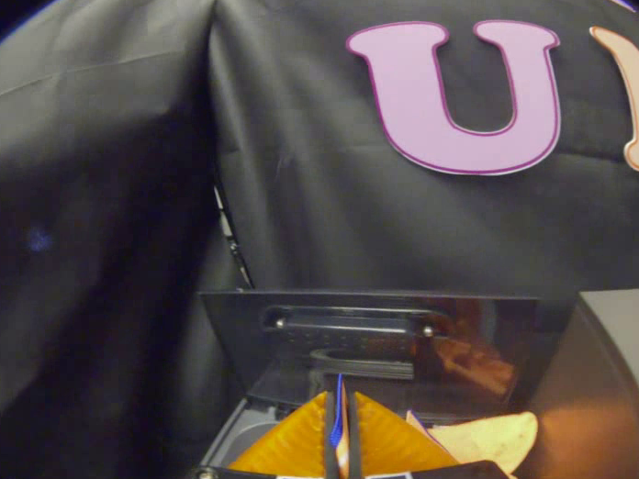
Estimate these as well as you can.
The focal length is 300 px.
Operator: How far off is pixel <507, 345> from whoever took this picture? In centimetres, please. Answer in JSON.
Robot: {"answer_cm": 23.0}
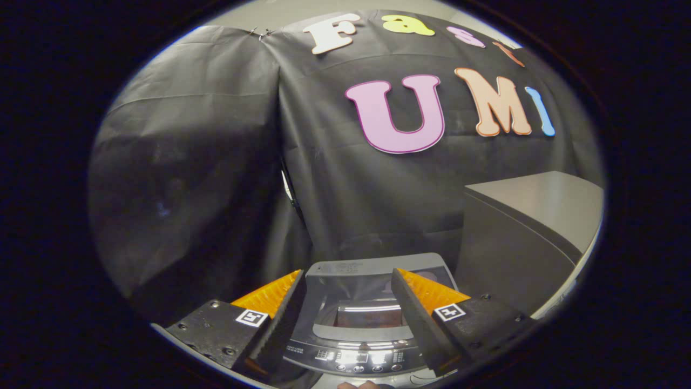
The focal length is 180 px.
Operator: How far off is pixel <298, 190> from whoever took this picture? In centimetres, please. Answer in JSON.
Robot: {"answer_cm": 44.0}
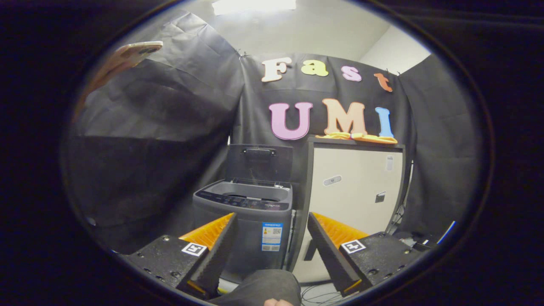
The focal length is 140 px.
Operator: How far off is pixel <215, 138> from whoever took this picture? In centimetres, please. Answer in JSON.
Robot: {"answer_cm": 73.4}
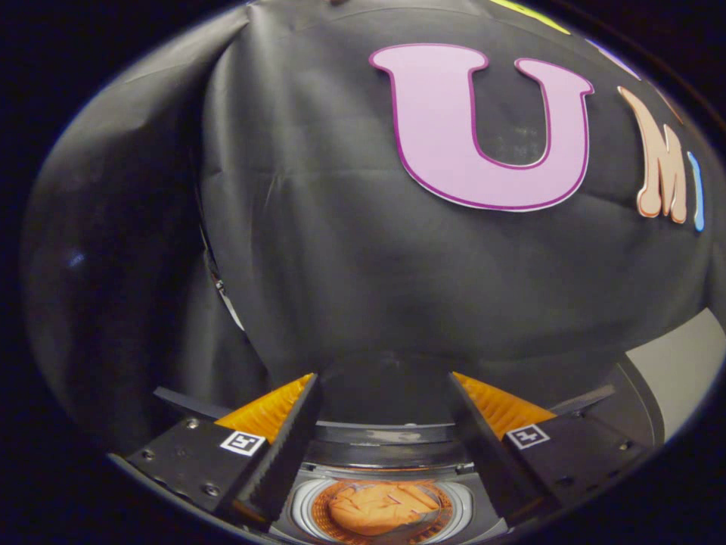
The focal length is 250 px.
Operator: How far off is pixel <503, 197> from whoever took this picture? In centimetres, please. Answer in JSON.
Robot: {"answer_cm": 26.7}
